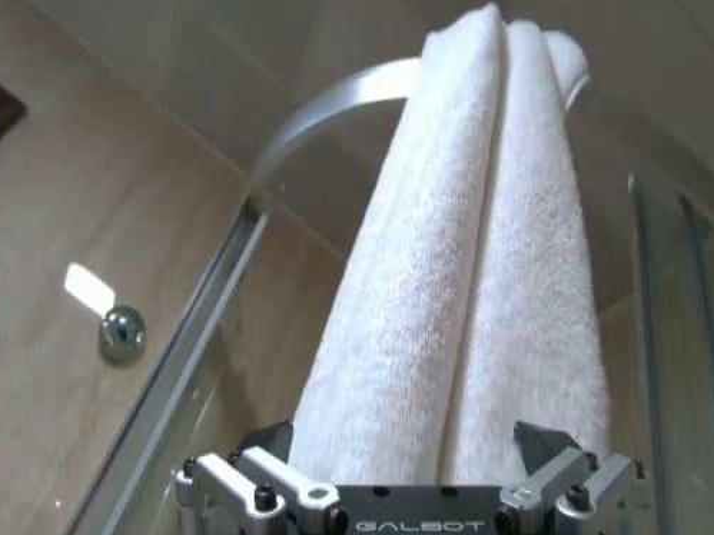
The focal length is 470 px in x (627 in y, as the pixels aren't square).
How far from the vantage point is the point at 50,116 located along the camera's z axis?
3.736 ft

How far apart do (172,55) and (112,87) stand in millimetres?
193

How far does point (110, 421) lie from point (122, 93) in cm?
65.1

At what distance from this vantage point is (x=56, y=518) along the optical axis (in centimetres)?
85.8

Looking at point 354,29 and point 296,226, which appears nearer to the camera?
point 354,29

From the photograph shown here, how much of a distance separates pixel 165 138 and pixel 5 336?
51.6 centimetres

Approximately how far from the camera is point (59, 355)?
0.951m

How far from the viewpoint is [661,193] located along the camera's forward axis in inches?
21.52

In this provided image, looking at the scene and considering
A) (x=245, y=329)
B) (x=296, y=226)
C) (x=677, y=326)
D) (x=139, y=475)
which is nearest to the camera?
(x=677, y=326)

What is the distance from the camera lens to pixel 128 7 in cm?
114.6

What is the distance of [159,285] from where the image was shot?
3.596 ft

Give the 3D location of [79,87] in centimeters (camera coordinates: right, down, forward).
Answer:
(-67.9, -33.0, 119.7)

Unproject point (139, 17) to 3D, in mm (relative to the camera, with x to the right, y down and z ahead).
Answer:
(-512, -443, 1148)

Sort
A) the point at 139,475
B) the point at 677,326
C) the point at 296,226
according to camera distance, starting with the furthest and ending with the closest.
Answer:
the point at 296,226, the point at 139,475, the point at 677,326

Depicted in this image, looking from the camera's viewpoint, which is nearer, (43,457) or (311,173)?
(43,457)

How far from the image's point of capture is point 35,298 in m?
0.976

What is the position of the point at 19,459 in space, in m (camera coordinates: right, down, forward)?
(-0.605, 0.260, 0.868)

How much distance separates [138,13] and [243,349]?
645 millimetres

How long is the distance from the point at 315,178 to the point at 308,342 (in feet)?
1.073

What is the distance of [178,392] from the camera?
61.1 cm

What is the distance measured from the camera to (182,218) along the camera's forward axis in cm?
119.5

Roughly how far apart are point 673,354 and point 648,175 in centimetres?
18.2
